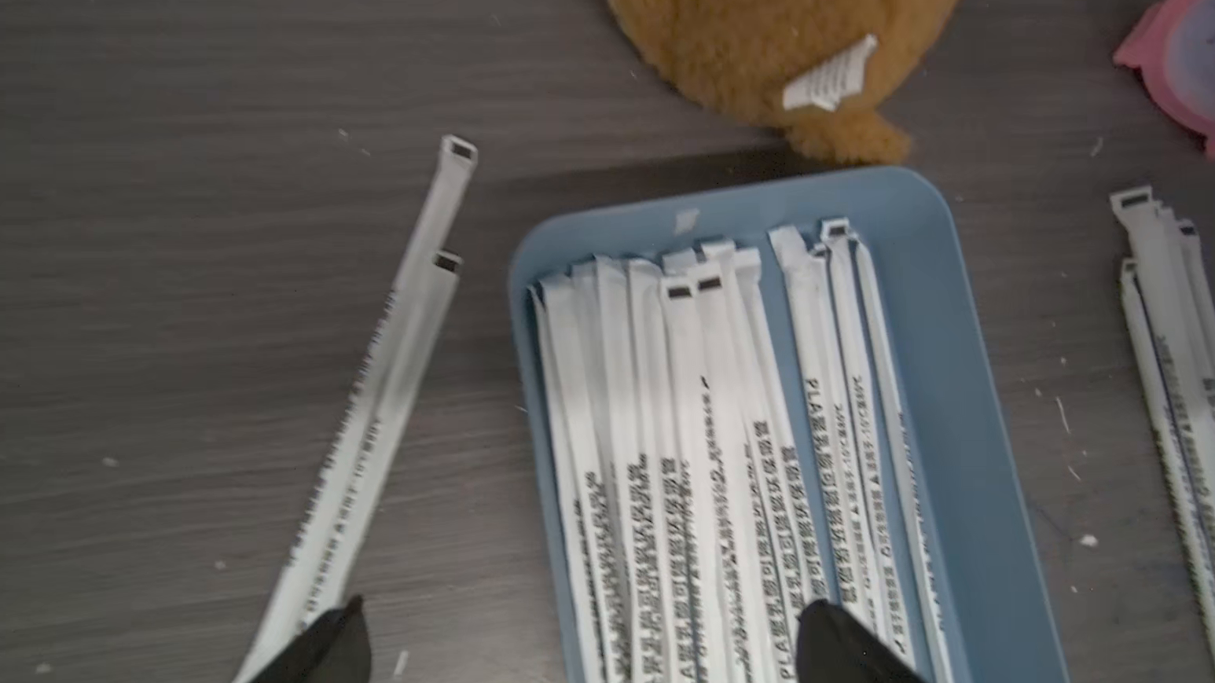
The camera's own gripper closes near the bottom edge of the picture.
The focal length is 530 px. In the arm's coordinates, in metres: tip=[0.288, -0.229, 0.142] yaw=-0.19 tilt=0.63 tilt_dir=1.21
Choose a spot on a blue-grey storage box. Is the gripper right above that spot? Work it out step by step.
Blue-grey storage box: at (1001, 632)
Going straight down, the gripper lands at: (532, 522)
Offset right in the picture ~ 0.187 m
Offset up in the picture ~ -0.040 m
Picture right, in the arm's axes = (cos(yaw), sin(yaw)) = (cos(-0.19), sin(-0.19)) = (0.982, -0.189)
Picture up, in the arm's axes = (-sin(yaw), cos(yaw)) = (0.189, 0.982)
Move = offset right * picture right + offset up * picture up = 0.187 * (0.982, -0.189) + (-0.040) * (0.189, 0.982) = (0.176, -0.075) m
Goal = tip + move = (0.288, -0.229) + (0.176, -0.075) = (0.464, -0.304) m
Distance to move = sqrt(0.176**2 + (-0.075)**2) = 0.191 m
Lined up (within 0.02 m)? 0.191 >= 0.02, so no
